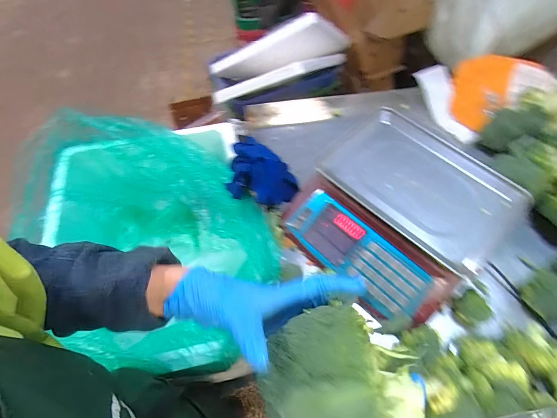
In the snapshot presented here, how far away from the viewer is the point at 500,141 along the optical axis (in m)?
0.77

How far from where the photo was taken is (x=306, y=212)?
62.5 centimetres

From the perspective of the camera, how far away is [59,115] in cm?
75.7

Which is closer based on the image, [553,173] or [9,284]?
[9,284]

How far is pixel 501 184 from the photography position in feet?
1.95

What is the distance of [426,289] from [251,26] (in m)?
2.27

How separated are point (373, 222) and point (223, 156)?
367 mm

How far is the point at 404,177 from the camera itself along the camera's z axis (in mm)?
609

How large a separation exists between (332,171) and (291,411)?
447 mm

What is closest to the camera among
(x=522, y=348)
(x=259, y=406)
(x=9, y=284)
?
(x=9, y=284)

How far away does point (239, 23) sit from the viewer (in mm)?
2277

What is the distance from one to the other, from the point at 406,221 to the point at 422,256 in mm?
66

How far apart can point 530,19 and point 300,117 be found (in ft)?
4.09

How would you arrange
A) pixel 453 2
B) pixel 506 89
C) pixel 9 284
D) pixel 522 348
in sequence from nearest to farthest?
pixel 9 284 < pixel 522 348 < pixel 506 89 < pixel 453 2

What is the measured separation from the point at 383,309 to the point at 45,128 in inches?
33.24

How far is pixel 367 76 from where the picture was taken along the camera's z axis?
5.838 ft

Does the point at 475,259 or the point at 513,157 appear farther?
the point at 513,157

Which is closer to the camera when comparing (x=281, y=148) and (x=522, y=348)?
(x=522, y=348)

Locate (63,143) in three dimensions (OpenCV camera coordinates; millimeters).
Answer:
(-524, -159, 771)

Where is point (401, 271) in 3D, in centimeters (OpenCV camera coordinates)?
(21.3, 10.9, 54.8)

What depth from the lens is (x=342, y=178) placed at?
1.987ft

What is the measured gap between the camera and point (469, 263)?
1.745 feet

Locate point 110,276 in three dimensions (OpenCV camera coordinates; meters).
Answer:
(-0.166, 0.066, 0.313)
